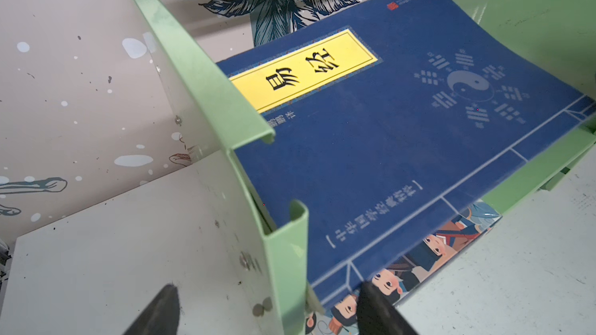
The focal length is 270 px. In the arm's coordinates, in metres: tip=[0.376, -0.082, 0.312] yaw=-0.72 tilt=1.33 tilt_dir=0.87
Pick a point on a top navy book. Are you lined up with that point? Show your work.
Top navy book: at (407, 111)
Where the gripper would land if lowered vertically: below the picture
Gap right in the picture: about 0.078 m
Gap up in the picture: about 0.078 m
Picture right, in the arm's axes = (cos(yaw), sin(yaw)) = (cos(-0.72), sin(-0.72)) = (0.752, -0.659)
Picture up, in the arm's axes = (-sin(yaw), cos(yaw)) = (0.659, 0.752)
Move = gap right * picture right + gap up * picture up = 0.078 * (0.752, -0.659) + 0.078 * (0.659, 0.752) = (0.110, 0.007) m
New position = tip + move = (0.376, -0.082) + (0.110, 0.007) = (0.486, -0.075) m
Distance to move = sqrt(0.110^2 + 0.007^2) = 0.110 m
Lined up (within 0.02 m)? 0.110 >= 0.02, so no
